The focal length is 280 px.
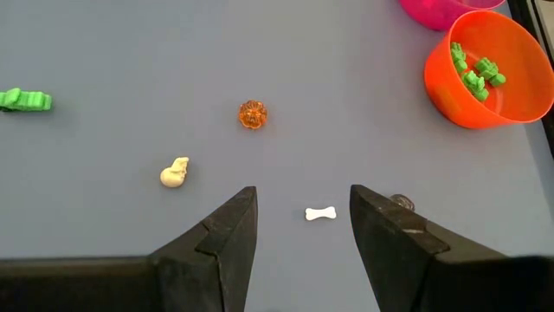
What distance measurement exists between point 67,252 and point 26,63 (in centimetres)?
14.2

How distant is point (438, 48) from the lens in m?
0.272

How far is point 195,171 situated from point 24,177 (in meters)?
0.110

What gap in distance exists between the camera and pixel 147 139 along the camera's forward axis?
21.1 cm

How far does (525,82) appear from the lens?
0.935 ft

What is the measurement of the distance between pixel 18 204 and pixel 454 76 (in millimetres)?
347

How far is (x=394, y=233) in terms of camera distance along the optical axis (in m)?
0.072

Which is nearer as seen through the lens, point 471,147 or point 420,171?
point 420,171

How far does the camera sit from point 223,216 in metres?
0.079

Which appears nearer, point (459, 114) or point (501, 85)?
point (459, 114)

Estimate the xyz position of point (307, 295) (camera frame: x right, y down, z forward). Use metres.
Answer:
(0.024, 0.103, 0.206)

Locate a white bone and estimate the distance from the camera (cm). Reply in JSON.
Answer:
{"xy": [320, 213], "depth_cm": 22.2}

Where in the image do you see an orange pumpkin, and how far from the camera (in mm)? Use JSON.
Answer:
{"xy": [252, 114], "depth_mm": 228}

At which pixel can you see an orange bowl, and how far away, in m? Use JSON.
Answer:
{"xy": [463, 100], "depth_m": 0.249}

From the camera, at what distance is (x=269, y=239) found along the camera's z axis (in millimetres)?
211

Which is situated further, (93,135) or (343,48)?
(343,48)

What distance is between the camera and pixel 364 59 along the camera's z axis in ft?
0.916

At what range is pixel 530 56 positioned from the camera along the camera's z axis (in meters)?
0.281

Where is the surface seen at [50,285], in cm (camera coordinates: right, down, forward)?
(-2.8, 1.7, 3.5)

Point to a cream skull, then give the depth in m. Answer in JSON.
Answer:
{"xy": [174, 173], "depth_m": 0.198}

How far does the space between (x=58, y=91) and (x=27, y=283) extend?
0.222 meters
